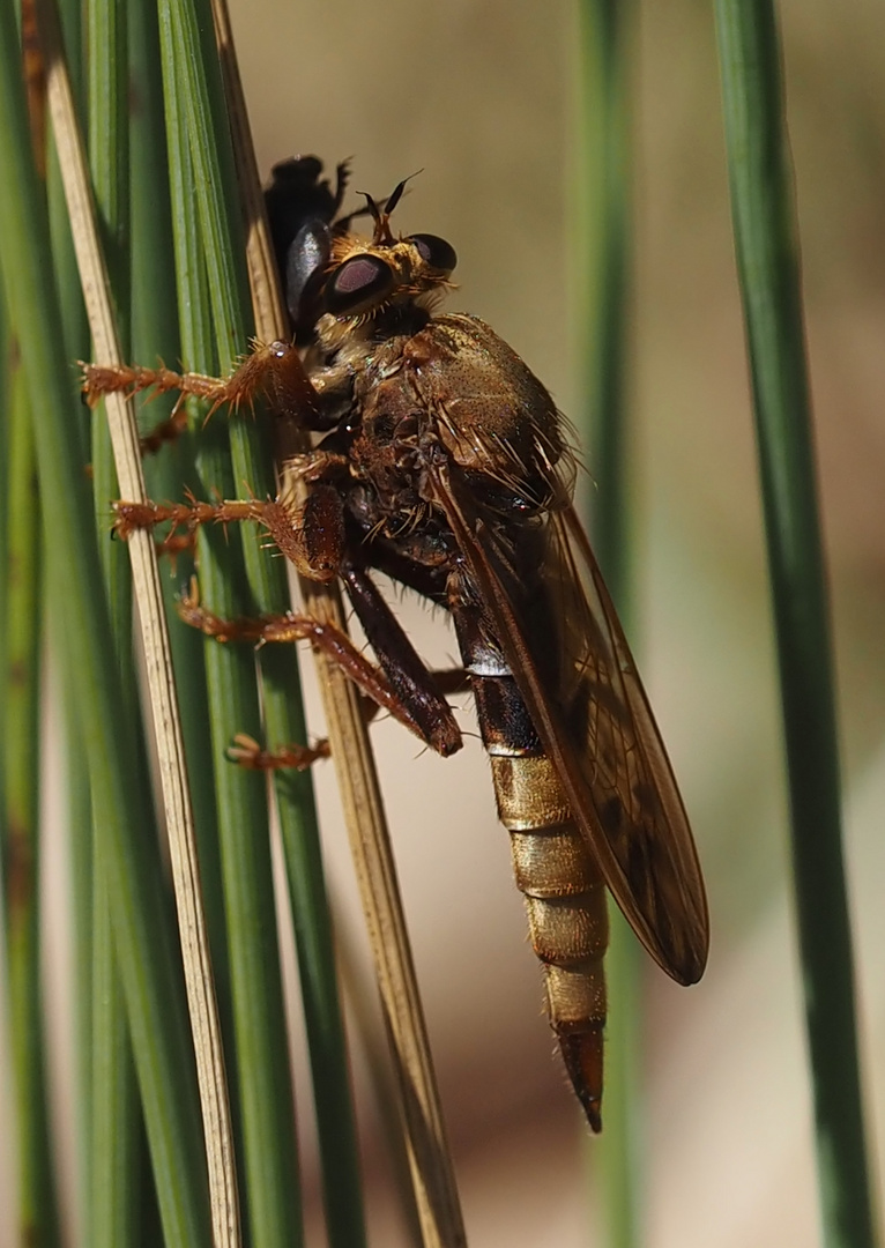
**If I'm looking through this camera, how far away is the robber fly? Give it in centimetres. Return JSON.**
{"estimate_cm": 5.3}

**What would a ruler say the robber fly is, lengthwise? Give it in centimetres. Return JSON.**
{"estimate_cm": 2.6}

